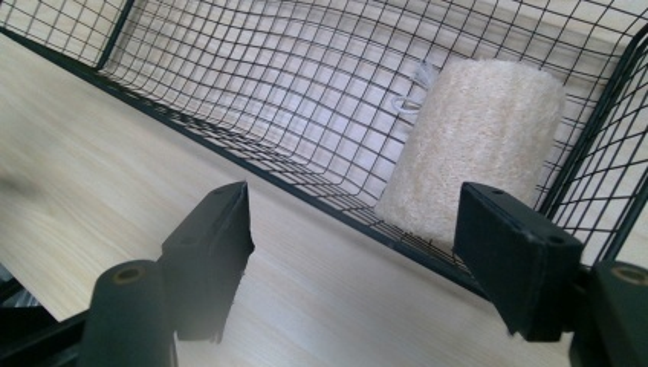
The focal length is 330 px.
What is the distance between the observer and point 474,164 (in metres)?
0.130

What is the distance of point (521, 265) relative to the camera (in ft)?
0.230

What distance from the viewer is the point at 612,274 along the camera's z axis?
0.202 ft

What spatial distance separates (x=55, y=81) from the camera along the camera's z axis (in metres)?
0.324

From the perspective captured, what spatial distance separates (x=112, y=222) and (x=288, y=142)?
6.67 inches

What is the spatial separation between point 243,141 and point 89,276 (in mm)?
181

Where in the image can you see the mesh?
(268,92)

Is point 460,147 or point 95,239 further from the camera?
point 95,239

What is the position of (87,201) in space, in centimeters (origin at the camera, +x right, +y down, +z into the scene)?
(-20.6, 1.6, 28.9)

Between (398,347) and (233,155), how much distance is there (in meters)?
0.143

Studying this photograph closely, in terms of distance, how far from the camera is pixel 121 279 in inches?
2.45

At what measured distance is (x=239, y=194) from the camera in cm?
9.3

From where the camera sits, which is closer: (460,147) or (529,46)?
(460,147)

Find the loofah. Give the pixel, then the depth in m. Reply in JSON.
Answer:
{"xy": [479, 144], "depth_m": 0.131}

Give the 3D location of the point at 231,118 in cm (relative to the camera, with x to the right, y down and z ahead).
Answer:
(-6.9, -4.9, 25.0)

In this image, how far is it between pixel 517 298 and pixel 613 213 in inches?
5.51

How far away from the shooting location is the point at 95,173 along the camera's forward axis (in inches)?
11.41

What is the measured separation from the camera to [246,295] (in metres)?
0.226
